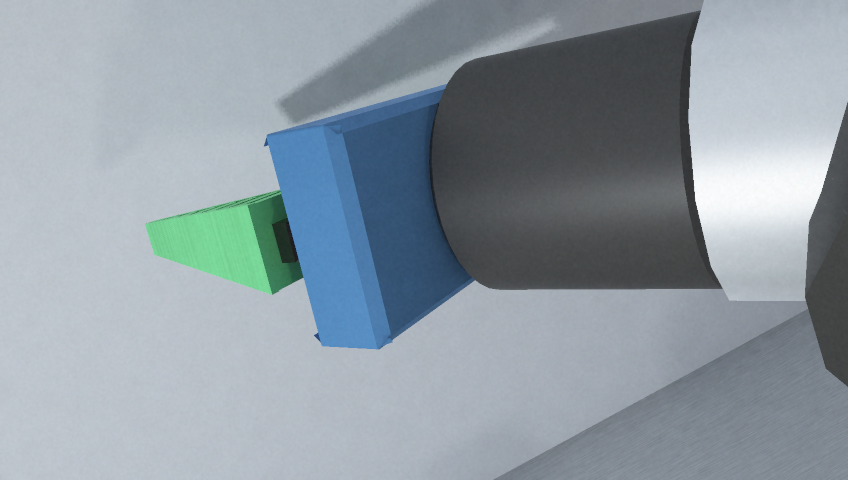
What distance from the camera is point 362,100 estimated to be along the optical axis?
1.082 ft

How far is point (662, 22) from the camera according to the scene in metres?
0.183

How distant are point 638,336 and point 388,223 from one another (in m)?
0.366

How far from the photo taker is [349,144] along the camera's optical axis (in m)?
0.178

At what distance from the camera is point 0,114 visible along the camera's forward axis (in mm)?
278

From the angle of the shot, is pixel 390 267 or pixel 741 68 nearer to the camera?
pixel 741 68

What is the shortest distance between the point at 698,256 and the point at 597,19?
0.683ft

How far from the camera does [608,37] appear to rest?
0.188 meters

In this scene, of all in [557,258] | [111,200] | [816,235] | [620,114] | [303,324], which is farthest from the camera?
[303,324]

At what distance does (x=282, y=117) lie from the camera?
321mm

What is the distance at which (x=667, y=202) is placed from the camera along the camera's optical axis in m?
0.168

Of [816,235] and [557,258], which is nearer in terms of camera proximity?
[816,235]

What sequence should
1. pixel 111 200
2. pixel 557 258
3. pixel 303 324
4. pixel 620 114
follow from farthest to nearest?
pixel 303 324, pixel 111 200, pixel 557 258, pixel 620 114

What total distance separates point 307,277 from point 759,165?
0.110 meters

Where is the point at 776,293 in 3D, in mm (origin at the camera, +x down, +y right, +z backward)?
(12, 80, -171)

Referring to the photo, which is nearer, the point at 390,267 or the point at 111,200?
the point at 390,267

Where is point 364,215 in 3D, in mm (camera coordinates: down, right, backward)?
(-6, -14, -182)

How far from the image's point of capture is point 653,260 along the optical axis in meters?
0.179

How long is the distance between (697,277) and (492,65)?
7.8 centimetres

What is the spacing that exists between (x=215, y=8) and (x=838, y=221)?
23.3cm

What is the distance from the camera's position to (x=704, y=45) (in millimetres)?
161

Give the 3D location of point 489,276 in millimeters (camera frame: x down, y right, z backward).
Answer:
(10, 19, -211)

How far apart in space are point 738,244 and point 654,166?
0.025 meters
